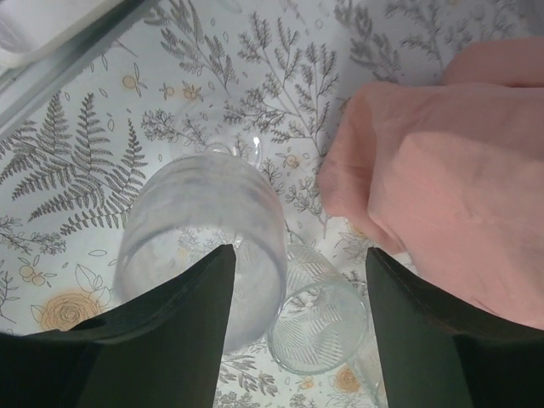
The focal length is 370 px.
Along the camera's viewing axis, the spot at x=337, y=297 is 23.7 cm out.
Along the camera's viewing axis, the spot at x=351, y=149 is 28.6 cm out.
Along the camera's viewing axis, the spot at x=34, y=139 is 26.8 cm out.
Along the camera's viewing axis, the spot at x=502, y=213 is 19.4 cm out.
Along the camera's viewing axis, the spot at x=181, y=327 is 8.7 cm out.
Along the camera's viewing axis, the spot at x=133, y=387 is 6.4 cm out.
